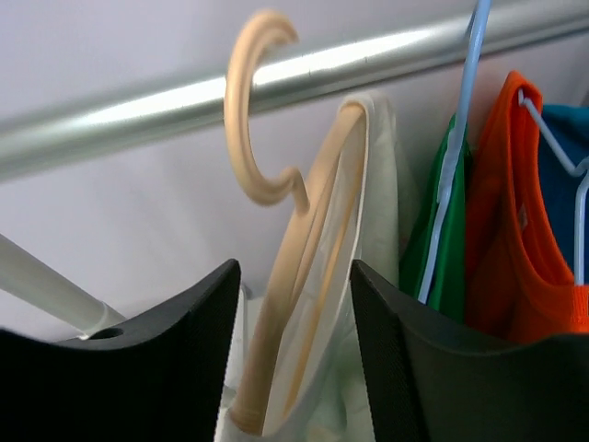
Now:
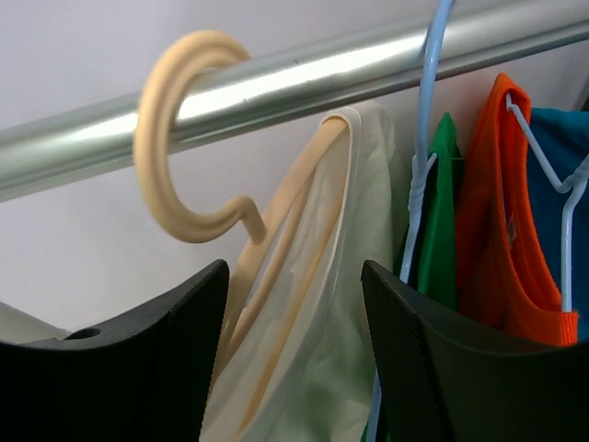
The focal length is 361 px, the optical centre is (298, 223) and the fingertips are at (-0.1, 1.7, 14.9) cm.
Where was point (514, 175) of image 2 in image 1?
[525, 167]
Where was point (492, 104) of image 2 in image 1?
[504, 100]
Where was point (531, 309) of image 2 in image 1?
[540, 285]
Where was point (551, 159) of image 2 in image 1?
[564, 147]
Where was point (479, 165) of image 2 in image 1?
[489, 158]
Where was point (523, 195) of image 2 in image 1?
[534, 185]
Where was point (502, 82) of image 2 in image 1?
[513, 79]
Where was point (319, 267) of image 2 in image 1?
[342, 249]
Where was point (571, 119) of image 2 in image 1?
[580, 115]
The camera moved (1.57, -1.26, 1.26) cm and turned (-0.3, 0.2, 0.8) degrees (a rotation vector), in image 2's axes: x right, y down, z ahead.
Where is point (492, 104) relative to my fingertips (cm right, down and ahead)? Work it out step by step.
Match in image 1: (504, 100)
Lens distortion: small
Without the rotation = (504, 100) rotated by (0.3, -0.2, -0.8) degrees = (501, 95)
Disparity in x = 501 - 492 = 9 px, too small to triangulate
Depth by eye ≈ 29.4 cm
Right of the camera ≈ 16.0 cm
Down from the camera ≈ -9.8 cm
Offset = (right, down, depth) - fingertips = (16.0, -9.8, 29.4) - (-0.1, 1.7, 14.9) = (16.1, -11.5, 14.5) cm
If I closed now, would that point be between the fingertips? no
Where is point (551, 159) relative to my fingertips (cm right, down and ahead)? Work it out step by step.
Match in image 1: (564, 147)
Lens distortion: small, but the point shifts too little to triangulate reliably
Depth by eye ≈ 29.3 cm
Right of the camera ≈ 20.8 cm
Down from the camera ≈ -5.2 cm
Offset = (right, down, depth) - fingertips = (20.8, -5.2, 29.3) - (-0.1, 1.7, 14.9) = (20.9, -6.9, 14.4) cm
If I closed now, would that point be between the fingertips? no
